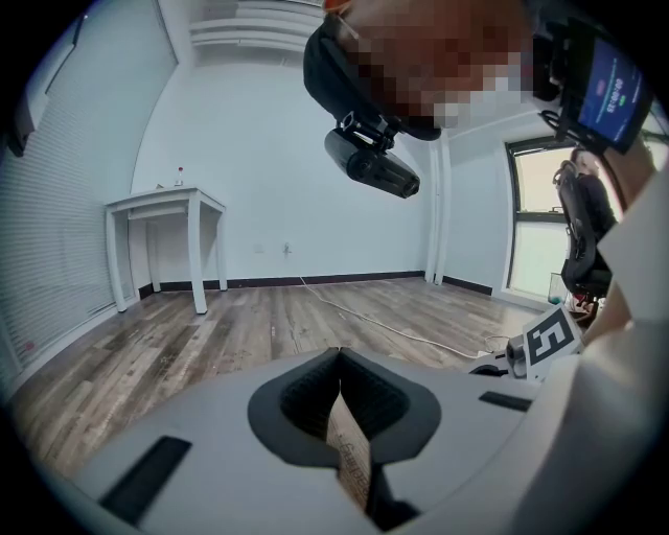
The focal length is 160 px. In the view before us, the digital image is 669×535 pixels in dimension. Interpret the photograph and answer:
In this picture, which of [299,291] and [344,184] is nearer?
[299,291]

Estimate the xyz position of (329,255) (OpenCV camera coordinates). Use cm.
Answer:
(-8.5, -14.1, 160.3)

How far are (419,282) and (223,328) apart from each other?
1932 mm

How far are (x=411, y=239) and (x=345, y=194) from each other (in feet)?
3.508

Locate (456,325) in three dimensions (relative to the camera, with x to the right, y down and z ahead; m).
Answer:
(0.704, 0.336, 0.788)

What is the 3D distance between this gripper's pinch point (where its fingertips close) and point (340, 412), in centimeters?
39.3

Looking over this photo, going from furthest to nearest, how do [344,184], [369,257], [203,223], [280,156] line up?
[369,257] → [344,184] → [280,156] → [203,223]

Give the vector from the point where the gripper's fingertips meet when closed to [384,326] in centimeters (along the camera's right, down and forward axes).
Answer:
(23.9, 25.4, 69.5)

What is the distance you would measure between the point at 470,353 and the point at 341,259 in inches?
52.94

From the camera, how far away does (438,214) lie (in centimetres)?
168.4

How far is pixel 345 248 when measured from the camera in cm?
165.2

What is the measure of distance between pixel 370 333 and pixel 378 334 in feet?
0.135

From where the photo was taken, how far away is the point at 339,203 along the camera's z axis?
1538mm

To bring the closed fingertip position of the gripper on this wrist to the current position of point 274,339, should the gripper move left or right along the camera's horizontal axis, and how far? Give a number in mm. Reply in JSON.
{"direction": "left", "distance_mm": 294}

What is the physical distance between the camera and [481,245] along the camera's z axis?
1.387 m

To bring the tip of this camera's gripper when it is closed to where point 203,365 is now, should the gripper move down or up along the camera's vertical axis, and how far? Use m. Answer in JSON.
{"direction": "down", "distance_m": 0.294}

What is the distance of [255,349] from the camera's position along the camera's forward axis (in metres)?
0.562

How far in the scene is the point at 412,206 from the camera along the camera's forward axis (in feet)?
6.228

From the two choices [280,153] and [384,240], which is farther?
[384,240]

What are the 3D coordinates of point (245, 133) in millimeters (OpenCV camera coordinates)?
(-857, -1259, 1063)

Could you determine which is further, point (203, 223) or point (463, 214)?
point (463, 214)

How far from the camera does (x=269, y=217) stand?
1.322 meters

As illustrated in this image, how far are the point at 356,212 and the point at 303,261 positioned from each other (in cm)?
76.4

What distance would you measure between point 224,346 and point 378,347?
2.165 feet

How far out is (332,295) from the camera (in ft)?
4.240

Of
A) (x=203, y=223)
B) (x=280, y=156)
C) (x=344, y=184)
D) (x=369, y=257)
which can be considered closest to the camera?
(x=203, y=223)

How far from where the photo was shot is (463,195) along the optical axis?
1.494 m
